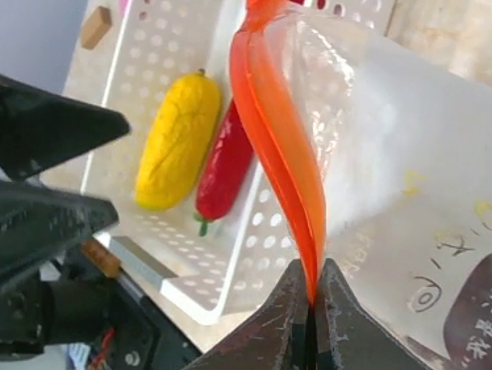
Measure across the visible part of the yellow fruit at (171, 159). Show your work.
True span ~ 12.0 cm
Edge pixels: (153, 209), (203, 75)
Span in the image = sqrt((203 - 153)**2 + (209 - 75)**2) = 143 px
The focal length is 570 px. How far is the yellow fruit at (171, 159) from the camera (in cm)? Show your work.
Distance from the camera = focal length * true span / span in the image = 570 * 12.0 / 143 = 47.8 cm
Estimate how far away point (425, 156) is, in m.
0.154
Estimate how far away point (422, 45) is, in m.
0.366
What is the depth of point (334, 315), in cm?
10.3
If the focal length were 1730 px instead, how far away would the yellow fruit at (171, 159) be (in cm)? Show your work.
Distance from the camera = focal length * true span / span in the image = 1730 * 12.0 / 143 = 145.2 cm
